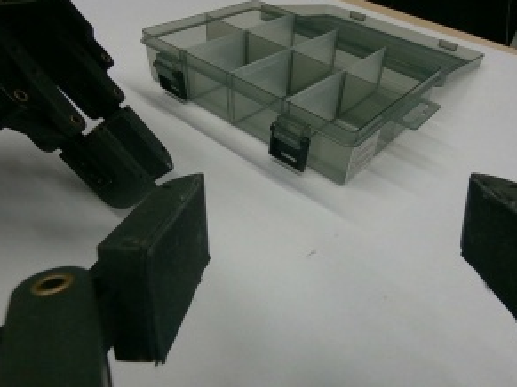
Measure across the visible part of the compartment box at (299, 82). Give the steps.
Physical size ≈ 21.2 cm
Edges: (143, 33), (423, 121)
Apparent size = √((423 - 143)² + (121 - 33)²) = 294 px
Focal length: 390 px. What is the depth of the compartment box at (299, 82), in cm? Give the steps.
Depth = focal length × physical size / apparent size = 390 × 21.2 / 294 = 28.1 cm
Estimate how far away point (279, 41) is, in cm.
35.1
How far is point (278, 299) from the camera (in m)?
0.177
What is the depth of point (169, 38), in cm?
30.9
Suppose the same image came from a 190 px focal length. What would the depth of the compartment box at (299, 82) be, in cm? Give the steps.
Depth = focal length × physical size / apparent size = 190 × 21.2 / 294 = 13.7 cm
